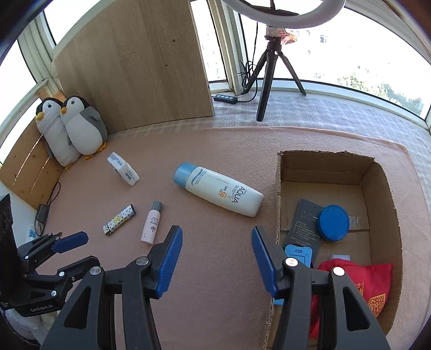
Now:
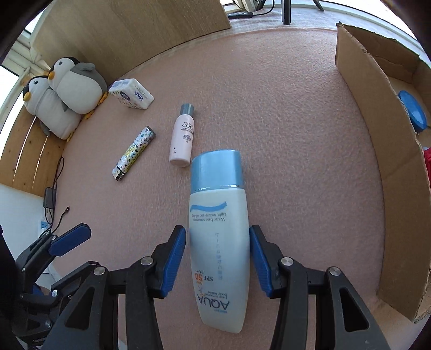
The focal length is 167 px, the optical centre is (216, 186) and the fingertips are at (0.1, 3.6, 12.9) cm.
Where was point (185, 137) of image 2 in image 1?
[151, 228]
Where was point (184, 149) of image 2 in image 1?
[150, 236]
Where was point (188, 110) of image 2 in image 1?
[157, 206]
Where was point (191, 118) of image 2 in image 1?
[159, 212]
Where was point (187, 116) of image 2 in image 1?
[155, 212]
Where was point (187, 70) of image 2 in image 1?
[167, 160]
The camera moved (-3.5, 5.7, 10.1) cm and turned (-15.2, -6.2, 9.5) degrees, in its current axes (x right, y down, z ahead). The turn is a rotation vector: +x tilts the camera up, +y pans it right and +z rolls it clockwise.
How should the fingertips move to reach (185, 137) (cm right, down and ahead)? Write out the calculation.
Match in image 1: (151, 228)
Lens distortion: too large to triangulate
Depth by eye: about 15.0 cm
Right of the camera: about -2.9 cm
Down from the camera: about -4.6 cm
From the fingertips = (right, down, depth) - fingertips = (-2.9, -4.6, 15.0) - (0.1, 3.6, 12.9) = (-3.0, -8.2, 2.1) cm
Between the fingers? no
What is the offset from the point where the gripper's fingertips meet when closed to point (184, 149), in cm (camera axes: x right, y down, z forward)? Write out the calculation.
Match in image 1: (150, 236)
Lens distortion: too large to triangulate
Depth by eye: about 14.7 cm
Right of the camera: about -2.9 cm
Down from the camera: about -3.4 cm
From the fingertips = (right, down, depth) - fingertips = (-2.9, -3.4, 14.7) - (0.1, 3.6, 12.9) = (-3.0, -7.0, 1.8) cm
Between the fingers? no
